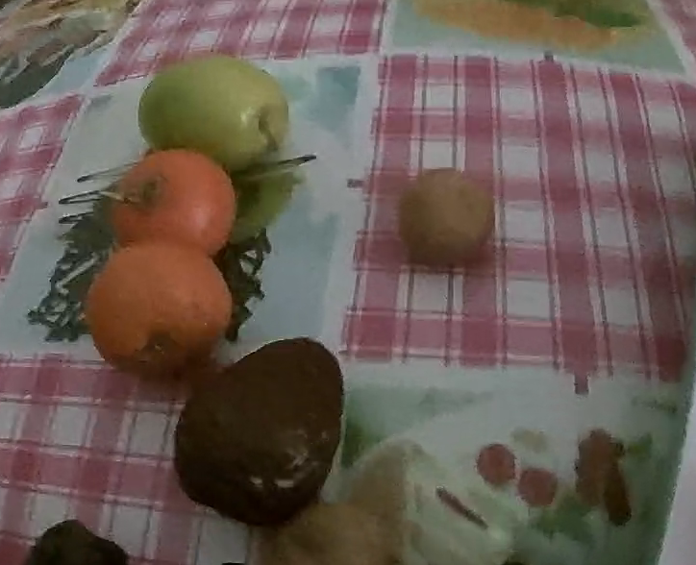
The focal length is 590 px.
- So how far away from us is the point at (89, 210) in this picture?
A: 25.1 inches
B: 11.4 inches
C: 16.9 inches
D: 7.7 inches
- D
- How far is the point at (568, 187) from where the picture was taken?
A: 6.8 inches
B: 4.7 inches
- A
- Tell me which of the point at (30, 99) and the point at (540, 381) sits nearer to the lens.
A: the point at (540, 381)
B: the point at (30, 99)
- A
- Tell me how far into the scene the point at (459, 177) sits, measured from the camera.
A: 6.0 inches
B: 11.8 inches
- A
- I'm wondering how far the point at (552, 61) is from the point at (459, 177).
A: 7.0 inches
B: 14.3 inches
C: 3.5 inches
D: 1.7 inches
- C
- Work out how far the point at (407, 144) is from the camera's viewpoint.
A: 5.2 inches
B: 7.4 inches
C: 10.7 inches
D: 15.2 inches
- B
